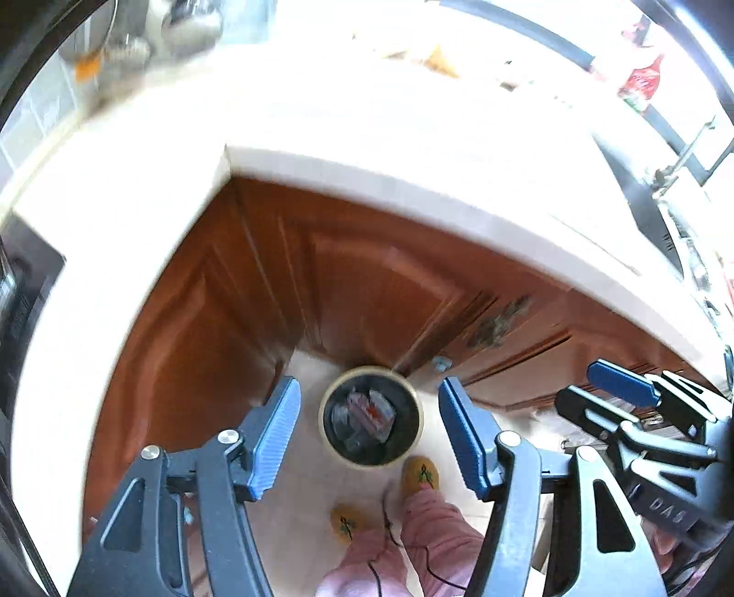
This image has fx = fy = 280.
What is the distance between the camera and the trash bin at pixel (370, 418) (mm)?
Somewhere near 756 millimeters.
Can you measure the worktop at pixel (367, 115) to the trash bin at pixel (370, 418) (mm)?
I get 722 millimeters.
Depth of the worktop at pixel (367, 115) from the viewer (mm)?
Roughly 221 millimeters.
From the camera's point of view, how much farther is the surface at (326, 239) than the surface at (253, 165) (mm)?
86 millimeters more distance.
Given the surface at (593, 324) and the surface at (235, 469), return the one farther from the camera.
The surface at (593, 324) is deeper.
Compute the depth of the surface at (194, 168) in camera coordinates. In mm, please.
Close to 173 millimeters.
